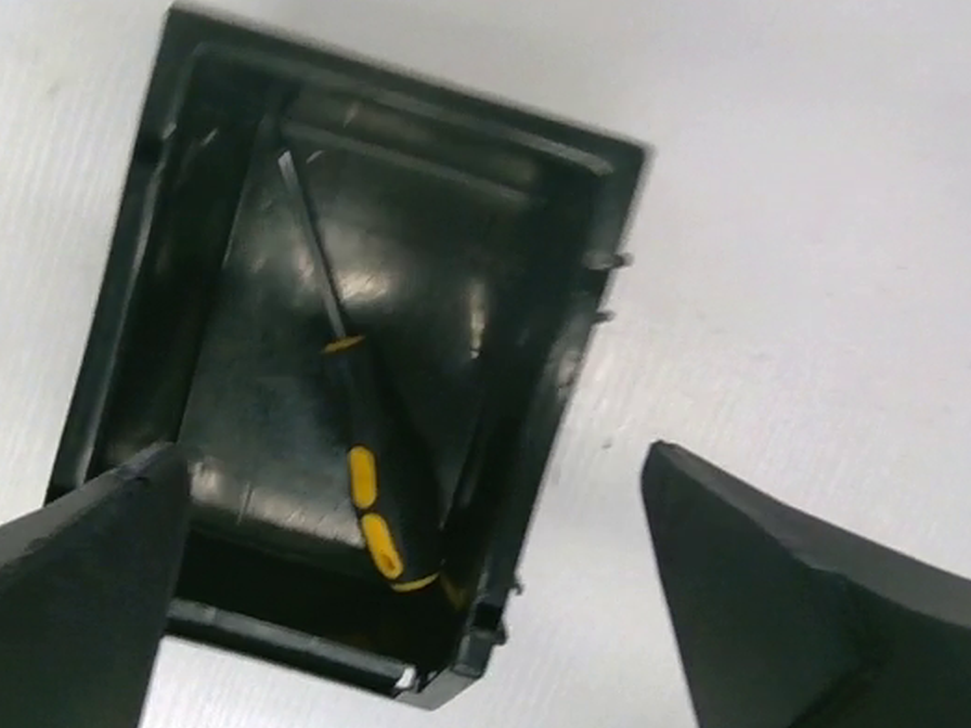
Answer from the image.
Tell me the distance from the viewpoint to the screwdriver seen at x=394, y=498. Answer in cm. It's 25.4 centimeters away.
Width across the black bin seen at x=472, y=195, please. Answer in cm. It's about 11.7 centimeters across.
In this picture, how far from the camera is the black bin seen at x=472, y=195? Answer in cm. Its depth is about 26.4 centimeters.
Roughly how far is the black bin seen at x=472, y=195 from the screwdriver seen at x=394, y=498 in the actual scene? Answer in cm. Just about 10.2 centimeters.
